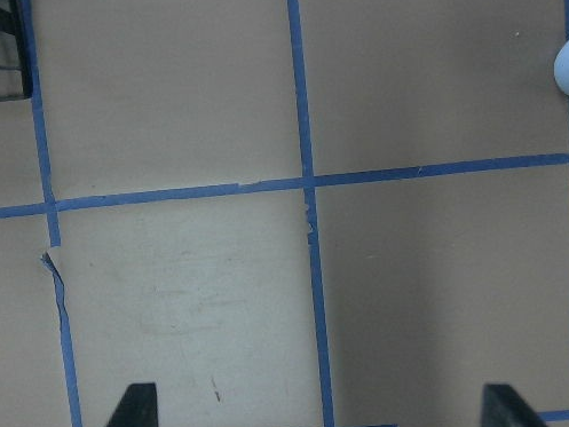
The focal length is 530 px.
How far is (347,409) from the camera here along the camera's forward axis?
50.8 cm

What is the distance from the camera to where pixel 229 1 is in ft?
1.54

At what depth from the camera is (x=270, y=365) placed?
505 mm

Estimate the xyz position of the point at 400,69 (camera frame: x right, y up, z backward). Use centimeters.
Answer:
(10.4, 12.9, -47.4)

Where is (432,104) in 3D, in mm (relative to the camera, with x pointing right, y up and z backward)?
(133, 98, -477)

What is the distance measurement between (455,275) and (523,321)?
7.7 cm

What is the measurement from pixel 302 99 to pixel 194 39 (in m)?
0.11

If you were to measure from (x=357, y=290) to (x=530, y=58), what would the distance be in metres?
0.26

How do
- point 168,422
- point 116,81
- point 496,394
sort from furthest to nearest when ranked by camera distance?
point 168,422 → point 116,81 → point 496,394

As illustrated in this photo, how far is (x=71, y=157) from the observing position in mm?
488

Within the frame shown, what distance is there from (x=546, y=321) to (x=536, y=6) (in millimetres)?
285

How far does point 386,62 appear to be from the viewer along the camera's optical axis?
474 millimetres

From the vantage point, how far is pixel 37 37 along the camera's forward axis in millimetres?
476

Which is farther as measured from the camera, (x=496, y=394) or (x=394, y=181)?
(x=394, y=181)

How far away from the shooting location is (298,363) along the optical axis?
0.51 meters

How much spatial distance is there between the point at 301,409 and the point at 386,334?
4.25 inches

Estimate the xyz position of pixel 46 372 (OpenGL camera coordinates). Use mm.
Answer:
(-230, -154, -510)

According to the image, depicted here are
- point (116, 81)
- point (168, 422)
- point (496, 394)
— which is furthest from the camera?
point (168, 422)

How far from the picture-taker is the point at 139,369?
0.51 meters

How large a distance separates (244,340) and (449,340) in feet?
0.63

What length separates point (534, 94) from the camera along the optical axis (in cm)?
47.5

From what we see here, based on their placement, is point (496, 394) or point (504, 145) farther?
point (504, 145)
